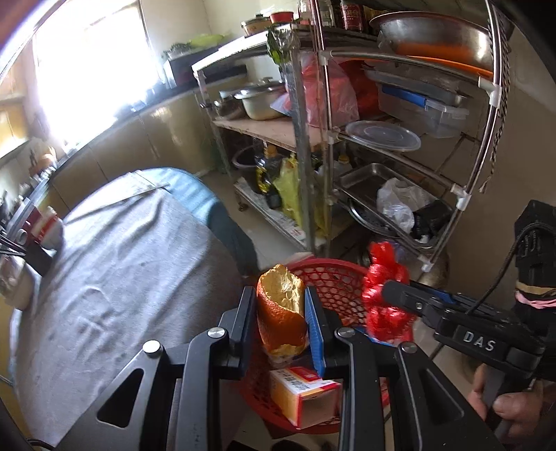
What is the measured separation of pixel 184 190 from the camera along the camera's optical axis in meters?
0.406

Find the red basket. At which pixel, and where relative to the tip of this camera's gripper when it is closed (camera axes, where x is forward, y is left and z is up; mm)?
[333,281], offset (193, -89, -33)

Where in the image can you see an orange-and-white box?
(302, 395)

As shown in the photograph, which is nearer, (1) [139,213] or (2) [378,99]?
(1) [139,213]

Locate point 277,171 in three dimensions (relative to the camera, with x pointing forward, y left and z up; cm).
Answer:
(78.5, 0.0, 25.5)

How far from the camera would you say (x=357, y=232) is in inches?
33.29

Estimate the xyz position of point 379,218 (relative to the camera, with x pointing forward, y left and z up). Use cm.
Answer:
(46.6, -24.2, 4.7)

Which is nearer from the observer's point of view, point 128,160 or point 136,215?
point 136,215

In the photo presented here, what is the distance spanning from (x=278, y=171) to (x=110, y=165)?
49.72 inches

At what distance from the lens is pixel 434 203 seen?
41.4cm

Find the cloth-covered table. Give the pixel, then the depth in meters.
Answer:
(121, 260), 0.305 meters

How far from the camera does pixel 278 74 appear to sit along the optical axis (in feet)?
3.217

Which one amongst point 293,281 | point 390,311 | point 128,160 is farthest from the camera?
point 128,160

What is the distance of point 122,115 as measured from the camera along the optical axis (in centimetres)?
106.1

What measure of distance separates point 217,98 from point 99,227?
1327 mm

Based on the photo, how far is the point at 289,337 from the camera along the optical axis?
104mm

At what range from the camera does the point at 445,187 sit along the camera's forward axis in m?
0.270

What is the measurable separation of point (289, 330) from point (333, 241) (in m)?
0.761

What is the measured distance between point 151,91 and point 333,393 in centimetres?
205.2

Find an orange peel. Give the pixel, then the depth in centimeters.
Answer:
(280, 312), 10.5 centimeters

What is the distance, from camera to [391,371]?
6.1 centimetres
